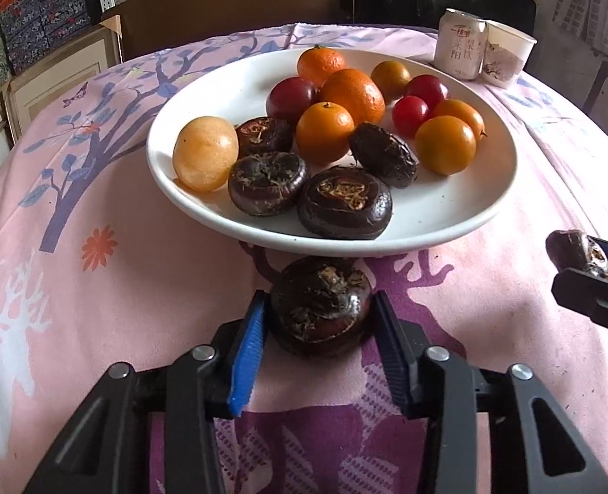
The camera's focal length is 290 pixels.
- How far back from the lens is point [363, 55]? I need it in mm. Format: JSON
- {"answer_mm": 245}
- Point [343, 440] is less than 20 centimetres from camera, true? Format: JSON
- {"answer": true}
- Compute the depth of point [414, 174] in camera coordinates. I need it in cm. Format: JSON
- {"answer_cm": 14.0}
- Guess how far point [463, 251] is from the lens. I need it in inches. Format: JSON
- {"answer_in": 5.6}
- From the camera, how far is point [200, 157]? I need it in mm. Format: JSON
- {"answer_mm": 131}
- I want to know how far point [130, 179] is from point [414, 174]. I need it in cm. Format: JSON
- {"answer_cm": 19.5}
